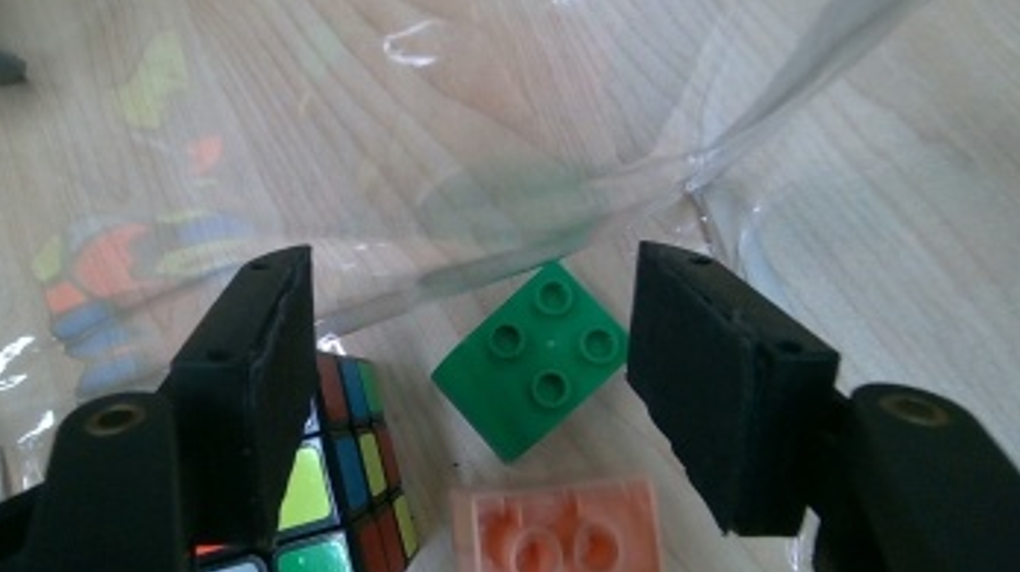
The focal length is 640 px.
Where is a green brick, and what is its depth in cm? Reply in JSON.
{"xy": [534, 362], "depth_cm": 16.2}
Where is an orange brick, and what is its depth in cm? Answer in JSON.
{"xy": [555, 547], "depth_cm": 15.1}
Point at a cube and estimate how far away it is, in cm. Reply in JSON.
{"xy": [335, 497], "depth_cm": 12.6}
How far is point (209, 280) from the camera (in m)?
0.20
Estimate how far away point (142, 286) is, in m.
0.20
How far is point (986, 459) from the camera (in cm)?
5.9
